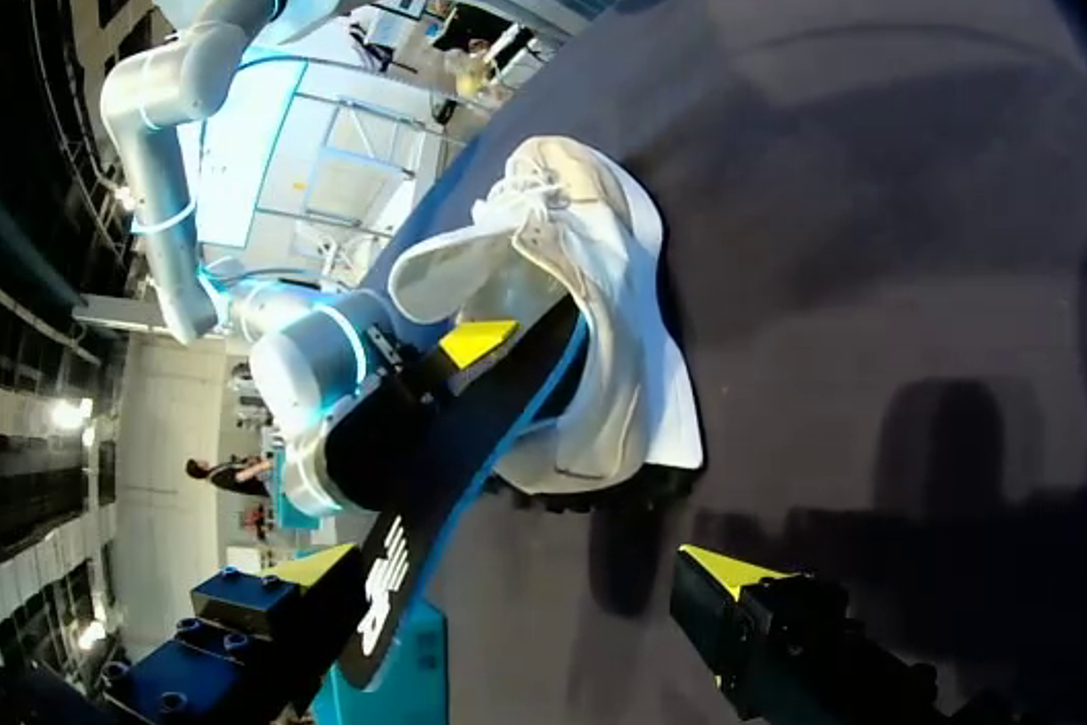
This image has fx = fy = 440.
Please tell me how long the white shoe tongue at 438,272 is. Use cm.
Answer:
~7.5 centimetres.
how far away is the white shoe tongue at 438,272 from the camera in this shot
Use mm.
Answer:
~236 millimetres.
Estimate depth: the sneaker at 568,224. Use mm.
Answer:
~235 millimetres.
